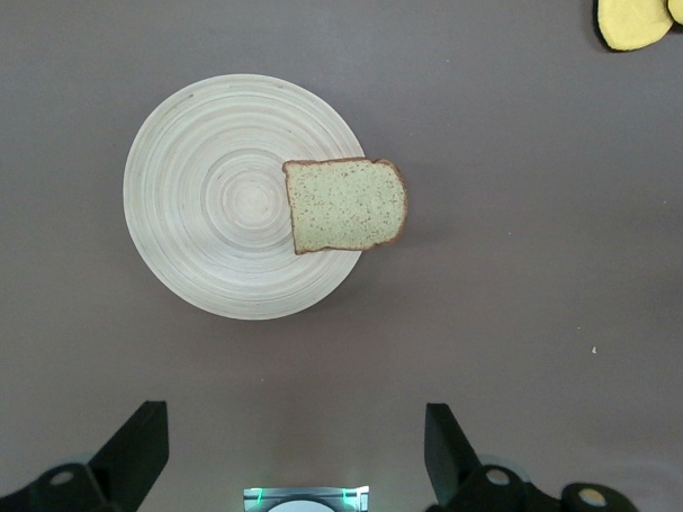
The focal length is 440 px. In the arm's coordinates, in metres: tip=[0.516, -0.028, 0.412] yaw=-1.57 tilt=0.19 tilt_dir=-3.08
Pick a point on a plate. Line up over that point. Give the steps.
Plate: at (206, 207)
Spot straight below the gripper: (313, 212)
Gap right in the picture ≈ -0.134 m
Gap up in the picture ≈ 0.005 m
Picture right, in the arm's axes = (cos(yaw), sin(yaw)) = (cos(-1.57), sin(-1.57)) = (0.001, -1.000)
Picture up, in the arm's axes = (-sin(yaw), cos(yaw)) = (1.000, 0.001)
Move = gap right × picture right + gap up × picture up = -0.134 × (0.001, -1.000) + 0.005 × (1.000, 0.001) = (0.005, 0.134) m
Target = tip + move = (0.516, -0.028) + (0.005, 0.134) = (0.521, 0.106) m
Distance to move = √(0.005² + 0.134²) = 0.134 m
Already lined up (within 0.02 m)? 0.134 ≥ 0.02, so no
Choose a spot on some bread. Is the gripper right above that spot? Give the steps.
Bread: at (349, 203)
Spot straight below the gripper: (313, 212)
Gap right in the picture ≈ 0.042 m
Gap up in the picture ≈ 0.013 m
Picture right, in the arm's axes = (cos(yaw), sin(yaw)) = (cos(-1.57), sin(-1.57)) = (0.001, -1.000)
Picture up, in the arm's axes = (-sin(yaw), cos(yaw)) = (1.000, 0.001)
Move = gap right × picture right + gap up × picture up = 0.042 × (0.001, -1.000) + 0.013 × (1.000, 0.001) = (0.013, -0.042) m
Target = tip + move = (0.516, -0.028) + (0.013, -0.042) = (0.529, -0.070) m
Distance to move = √(0.013² + (-0.042)²) = 0.044 m
Lined up (within 0.02 m)? 0.044 ≥ 0.02, so no
